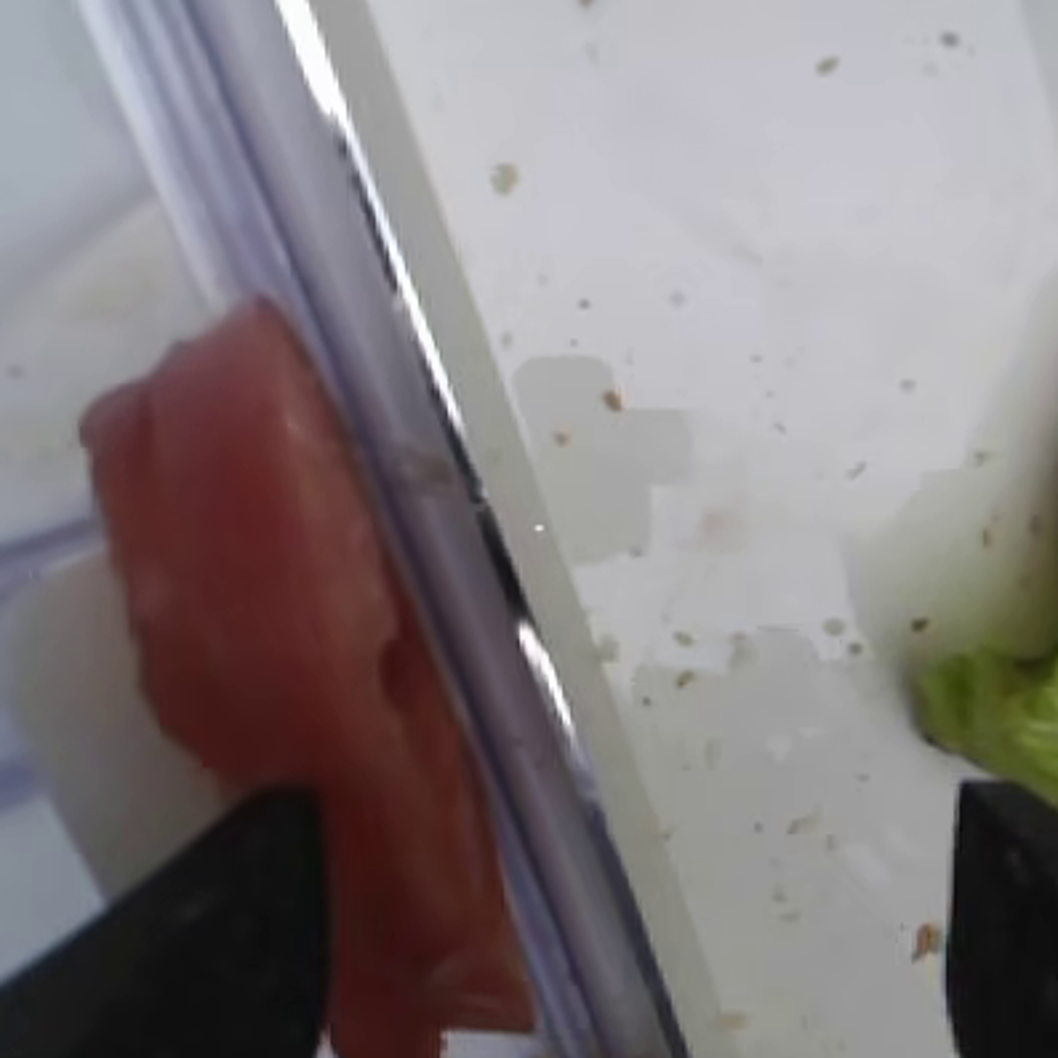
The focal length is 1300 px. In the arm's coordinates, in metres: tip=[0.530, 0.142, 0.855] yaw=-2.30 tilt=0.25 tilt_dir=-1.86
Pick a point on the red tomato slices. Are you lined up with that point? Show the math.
Red tomato slices: pixel (270, 670)
Where the gripper would land: (520, 639)
Gap right in the picture ≈ -0.032 m
Gap up in the picture ≈ 0.018 m, after correcting for the viewing angle (in raw pixels, the point is below the landing spot)
Picture right, in the arm's axes = (cos(yaw), sin(yaw)) = (cos(-2.30), sin(-2.30)) = (-0.666, -0.746)
Picture up, in the arm's axes = (-sin(yaw), cos(yaw)) = (0.746, -0.666)
Move = gap right * picture right + gap up * picture up = -0.032 * (-0.666, -0.746) + 0.018 * (0.746, -0.666) = (0.035, 0.012) m
Goal = tip + move = (0.530, 0.142) + (0.035, 0.012) = (0.565, 0.154) m
Length of the move = sqrt(0.035^2 + 0.012^2) = 0.037 m
Lined up (within 0.02 m)? 0.037 >= 0.02, so no
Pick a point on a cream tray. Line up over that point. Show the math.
Cream tray: pixel (696, 627)
Where the gripper would land: (520, 639)
Gap right in the picture ≈ 0.027 m
Gap up in the picture ≈ -0.002 m
Picture right, in the arm's axes = (cos(yaw), sin(yaw)) = (cos(-2.30), sin(-2.30)) = (-0.666, -0.746)
Picture up, in the arm's axes = (-sin(yaw), cos(yaw)) = (0.746, -0.666)
Move = gap right * picture right + gap up * picture up = 0.027 * (-0.666, -0.746) + (-0.002) * (0.746, -0.666) = (-0.019, -0.019) m
Goal = tip + move = (0.530, 0.142) + (-0.019, -0.019) = (0.511, 0.123) m
Length of the move = sqrt((-0.019)^2 + (-0.019)^2) = 0.027 m
Lined up already (within 0.02 m)? 0.027 >= 0.02, so no
